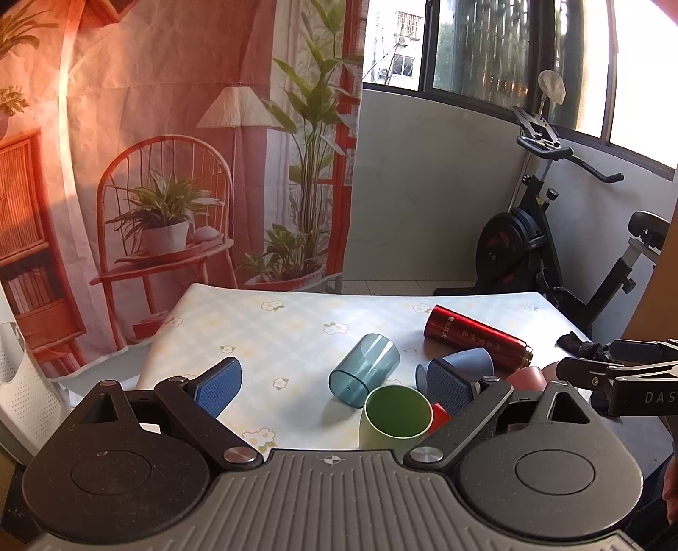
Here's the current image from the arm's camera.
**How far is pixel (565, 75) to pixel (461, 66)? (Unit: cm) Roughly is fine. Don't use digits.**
sixty-eight centimetres

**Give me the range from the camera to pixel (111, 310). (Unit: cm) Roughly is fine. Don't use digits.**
seventy-five centimetres

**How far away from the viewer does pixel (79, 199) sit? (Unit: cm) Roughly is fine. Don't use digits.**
fifty-seven centimetres

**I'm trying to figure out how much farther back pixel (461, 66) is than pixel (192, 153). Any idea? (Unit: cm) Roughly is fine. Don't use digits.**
sixty-one centimetres

